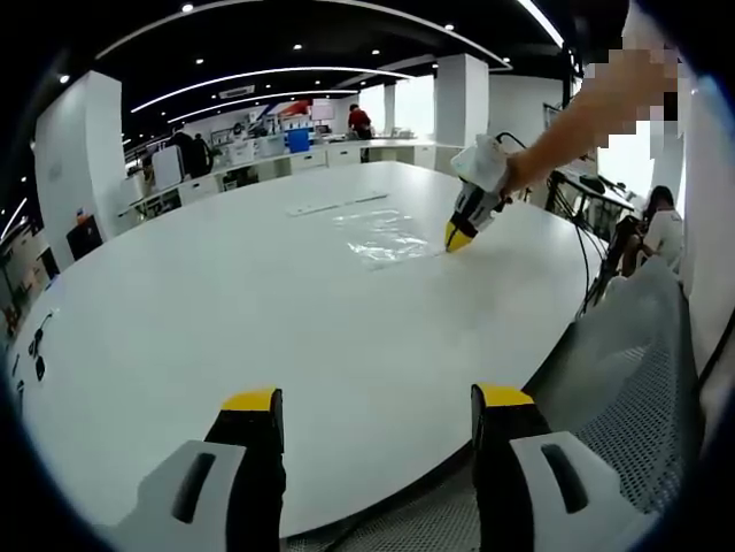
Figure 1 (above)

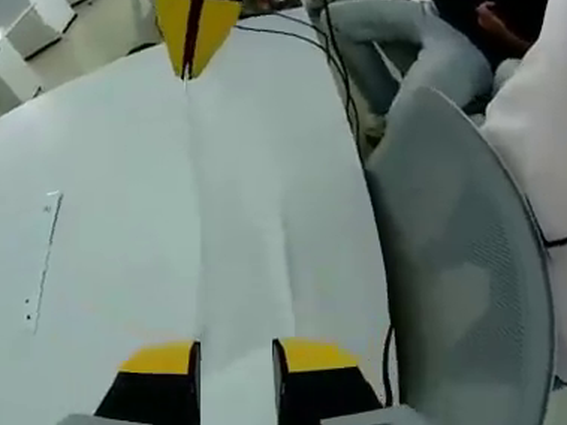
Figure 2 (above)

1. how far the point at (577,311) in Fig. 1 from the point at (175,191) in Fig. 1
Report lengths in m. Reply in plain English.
Looks like 2.816 m.
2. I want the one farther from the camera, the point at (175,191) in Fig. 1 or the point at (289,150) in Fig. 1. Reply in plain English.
That would be the point at (289,150) in Fig. 1.
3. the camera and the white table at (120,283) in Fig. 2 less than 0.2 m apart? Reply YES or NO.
NO
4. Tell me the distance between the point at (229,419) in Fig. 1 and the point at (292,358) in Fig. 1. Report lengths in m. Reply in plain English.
The distance is about 0.167 m.
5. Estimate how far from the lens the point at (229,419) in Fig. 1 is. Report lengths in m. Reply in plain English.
Around 0.071 m.
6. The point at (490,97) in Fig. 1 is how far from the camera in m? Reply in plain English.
Close to 3.380 m.
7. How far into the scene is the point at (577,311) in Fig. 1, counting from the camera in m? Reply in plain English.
Around 0.271 m.
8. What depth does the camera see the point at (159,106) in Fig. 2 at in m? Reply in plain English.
0.596 m.
